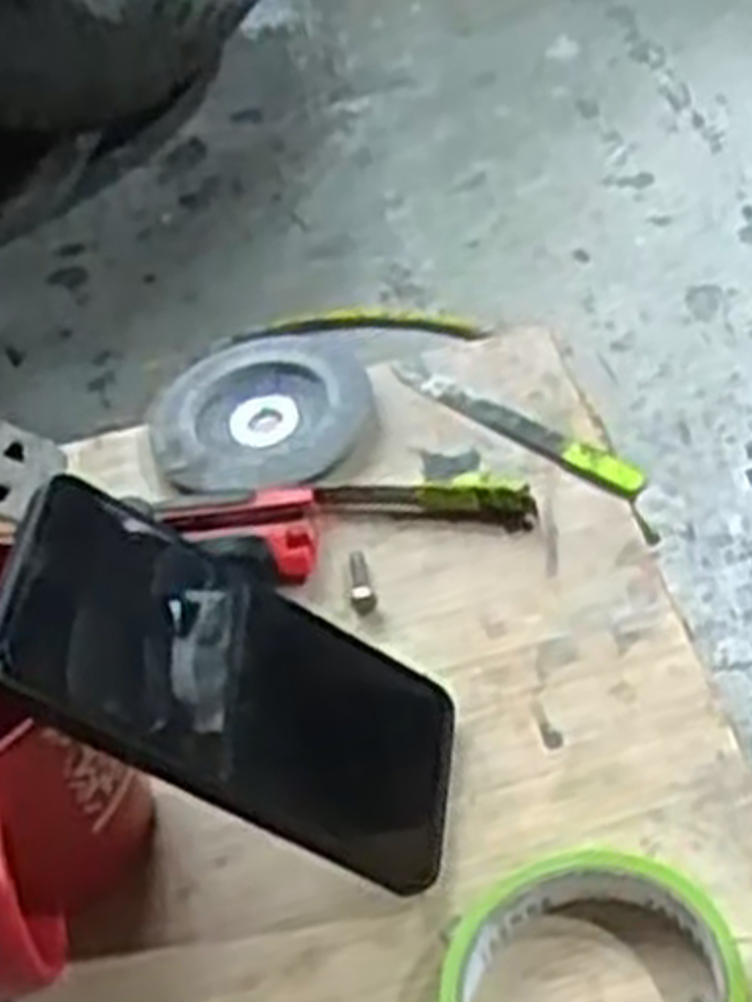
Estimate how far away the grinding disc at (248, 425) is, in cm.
66.0
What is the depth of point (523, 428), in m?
0.646
